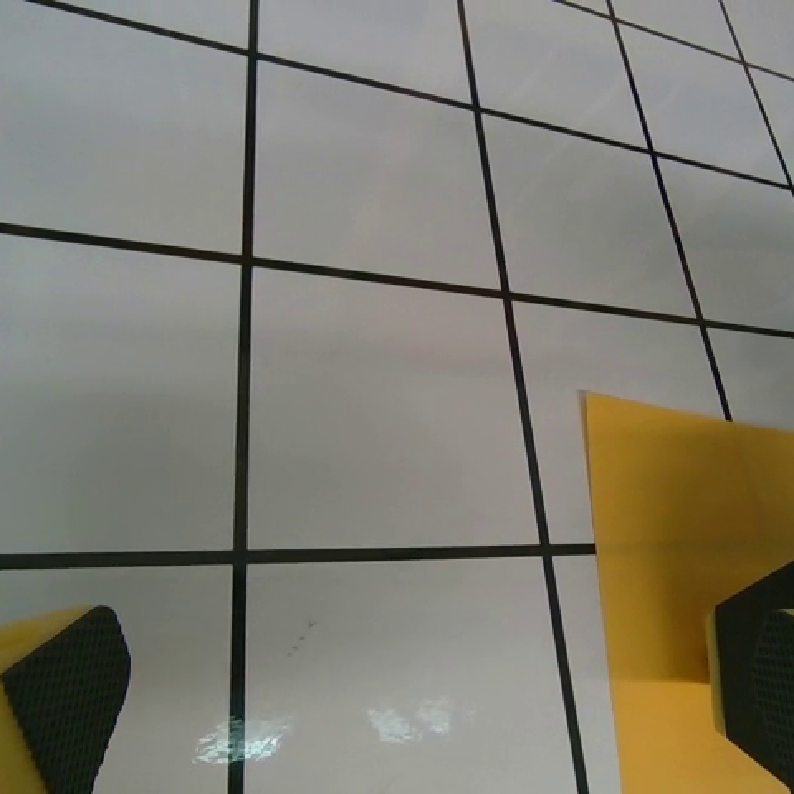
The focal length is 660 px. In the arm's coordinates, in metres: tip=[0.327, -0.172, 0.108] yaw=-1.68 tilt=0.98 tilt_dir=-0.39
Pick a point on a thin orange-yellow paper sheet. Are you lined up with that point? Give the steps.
Thin orange-yellow paper sheet: pixel (705, 503)
Where the gripper would land, going straight down: (297, 680)
Gap right in the image ≈ 0.152 m
Gap up in the image ≈ 0.067 m
Image right, in the arm's axes = (cos(yaw), sin(yaw)) = (cos(-1.68), sin(-1.68)) = (-0.109, -0.994)
Image up, in the arm's axes = (-sin(yaw), cos(yaw)) = (0.994, -0.109)
Move = gap right × image right + gap up × image up = 0.152 × (-0.109, -0.994) + 0.067 × (0.994, -0.109) = (0.050, -0.158) m
New position = tip + move = (0.327, -0.172) + (0.050, -0.158) = (0.377, -0.330) m
Length of the move = √(0.050² + (-0.158)²) = 0.166 m
Lined up (within 0.02 m)? 0.166 ≥ 0.02, so no
